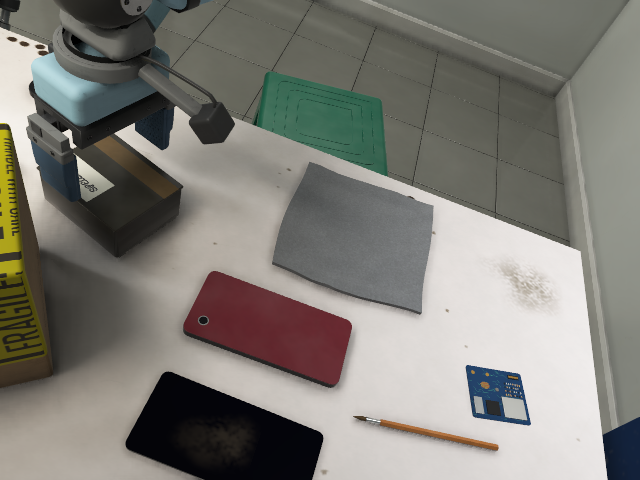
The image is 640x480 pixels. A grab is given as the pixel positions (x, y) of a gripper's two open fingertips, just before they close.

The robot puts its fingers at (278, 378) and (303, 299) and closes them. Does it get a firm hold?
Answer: Yes

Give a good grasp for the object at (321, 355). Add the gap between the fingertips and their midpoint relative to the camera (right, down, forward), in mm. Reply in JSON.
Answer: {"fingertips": [[255, 369], [284, 291]], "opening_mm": 90, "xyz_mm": [-47, 84, 498]}

